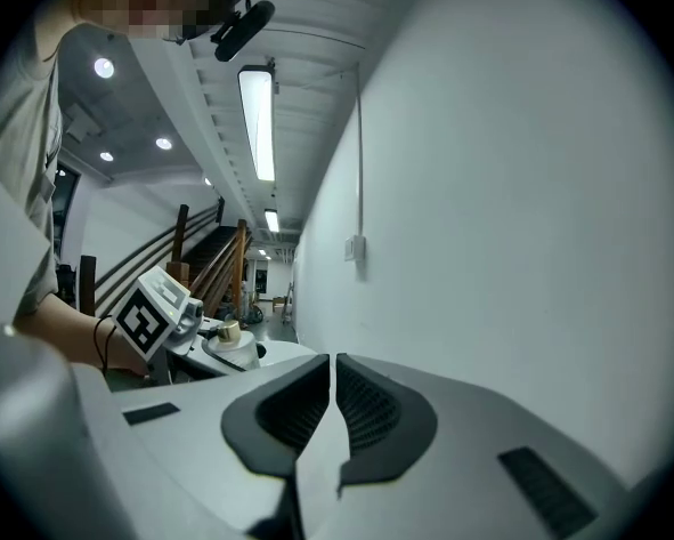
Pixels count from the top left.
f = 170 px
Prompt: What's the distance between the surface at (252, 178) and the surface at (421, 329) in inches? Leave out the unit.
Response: 106.4

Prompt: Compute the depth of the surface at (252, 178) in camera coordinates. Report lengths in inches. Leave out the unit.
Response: 84.7

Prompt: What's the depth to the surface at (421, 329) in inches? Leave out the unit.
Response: 12.1

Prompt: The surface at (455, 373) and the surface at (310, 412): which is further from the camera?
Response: surface at (455, 373)

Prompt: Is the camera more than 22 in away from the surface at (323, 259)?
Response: yes

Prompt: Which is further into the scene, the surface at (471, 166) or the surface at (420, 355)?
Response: surface at (420, 355)

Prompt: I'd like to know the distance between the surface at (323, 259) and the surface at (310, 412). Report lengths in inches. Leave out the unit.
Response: 47.0

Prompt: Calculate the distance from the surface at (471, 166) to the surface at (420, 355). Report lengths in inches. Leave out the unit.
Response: 13.6

